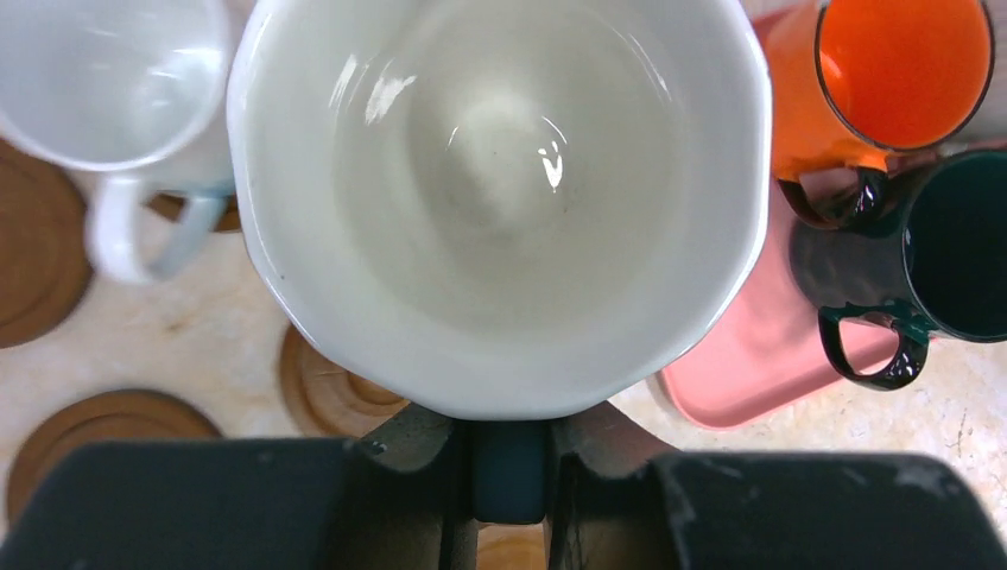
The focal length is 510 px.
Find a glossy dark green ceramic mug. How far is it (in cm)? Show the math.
Position in the image: (904, 273)
Endpoints: (889, 195), (954, 337)
Size in pixels = √((954 - 889)² + (337 - 195)²) = 156 px
True size ≈ 7.1 cm
Depth = focal length · true size / size in pixels = 510 · 7.1 / 156 = 23.2 cm
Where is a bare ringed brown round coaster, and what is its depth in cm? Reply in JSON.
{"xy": [341, 404], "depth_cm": 27.7}
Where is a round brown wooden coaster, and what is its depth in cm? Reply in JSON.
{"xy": [124, 415], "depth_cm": 26.5}
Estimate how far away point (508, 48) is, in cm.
10.0
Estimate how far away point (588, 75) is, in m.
0.10
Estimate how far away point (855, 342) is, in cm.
31.7
